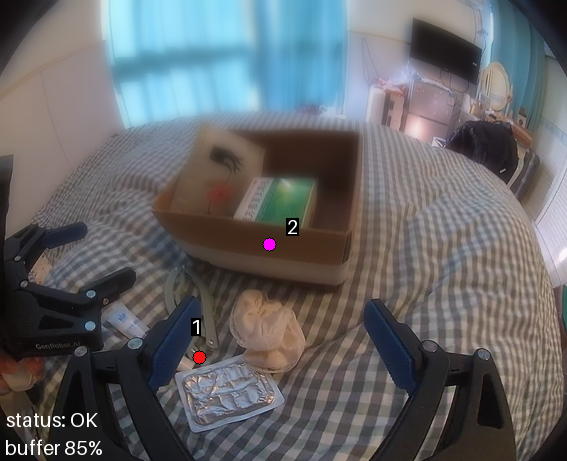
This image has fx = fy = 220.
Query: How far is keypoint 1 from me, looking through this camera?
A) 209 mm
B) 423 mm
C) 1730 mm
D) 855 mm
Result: A
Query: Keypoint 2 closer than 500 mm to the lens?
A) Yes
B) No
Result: A
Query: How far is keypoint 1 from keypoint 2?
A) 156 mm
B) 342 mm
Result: A
